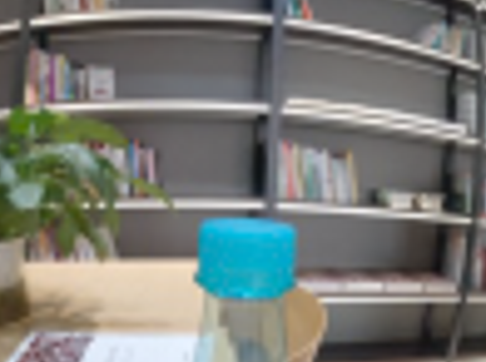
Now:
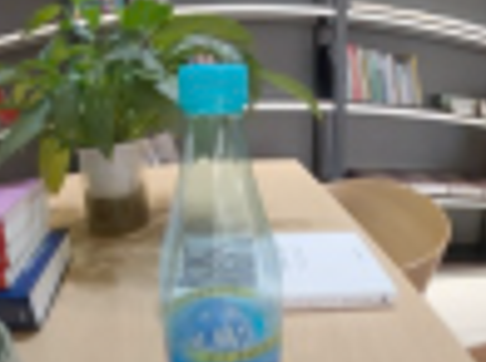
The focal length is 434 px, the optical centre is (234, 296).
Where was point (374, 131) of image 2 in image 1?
[311, 229]
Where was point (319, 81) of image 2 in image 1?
[255, 180]
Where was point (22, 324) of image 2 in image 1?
out of view
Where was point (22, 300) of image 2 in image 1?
out of view
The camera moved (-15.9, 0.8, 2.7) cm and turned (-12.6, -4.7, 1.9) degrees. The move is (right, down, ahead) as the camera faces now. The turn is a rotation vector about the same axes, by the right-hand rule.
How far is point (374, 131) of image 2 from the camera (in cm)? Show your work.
Same point in image 1: (311, 229)
Lens distortion: too large to triangulate
Depth ≈ 202.1 cm
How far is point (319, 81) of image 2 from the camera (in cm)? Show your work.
Same point in image 1: (255, 180)
Lens distortion: too large to triangulate
Depth ≈ 183.3 cm
